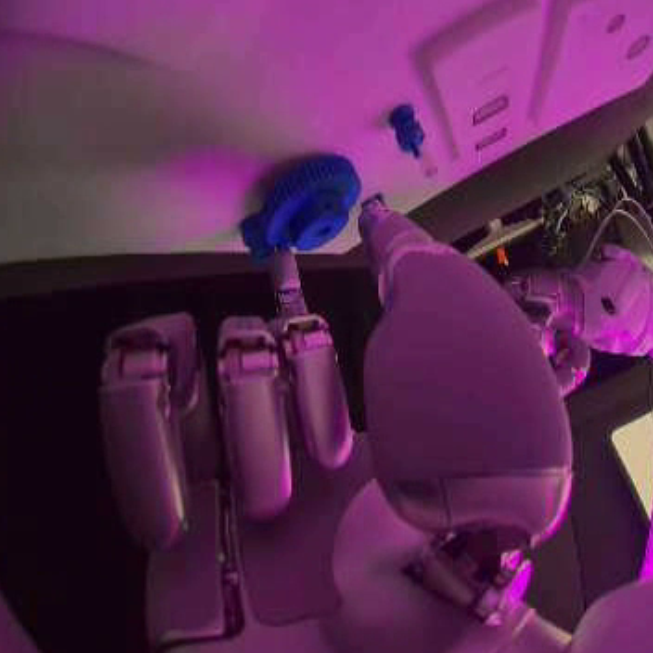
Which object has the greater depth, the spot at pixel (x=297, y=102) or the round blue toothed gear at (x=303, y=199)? The round blue toothed gear at (x=303, y=199).
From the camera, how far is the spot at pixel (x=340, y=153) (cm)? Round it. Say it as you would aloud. Twelve centimetres.
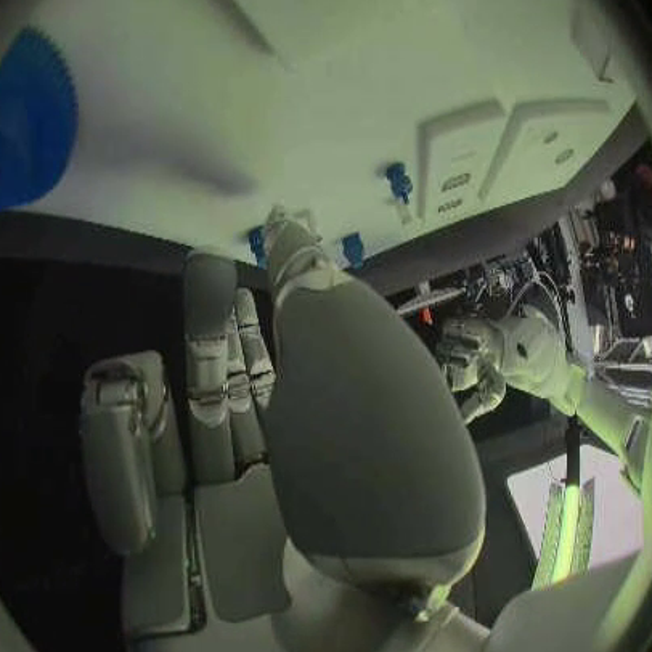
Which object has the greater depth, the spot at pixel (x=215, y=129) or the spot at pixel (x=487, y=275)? The spot at pixel (x=487, y=275).
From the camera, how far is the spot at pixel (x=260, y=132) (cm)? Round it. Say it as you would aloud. Eight centimetres.
